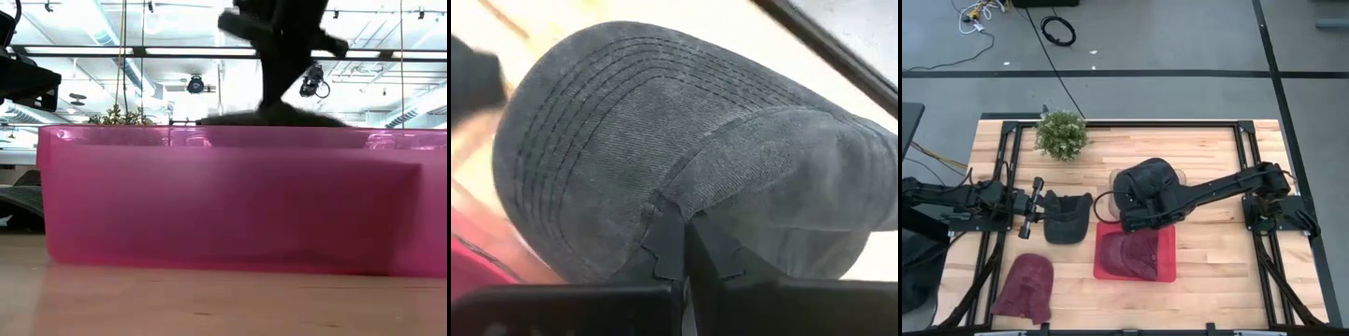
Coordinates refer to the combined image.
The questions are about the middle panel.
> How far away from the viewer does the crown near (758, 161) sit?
approximately 113 mm
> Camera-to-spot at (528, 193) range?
approximately 126 mm
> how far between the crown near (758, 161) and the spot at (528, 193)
approximately 96 mm
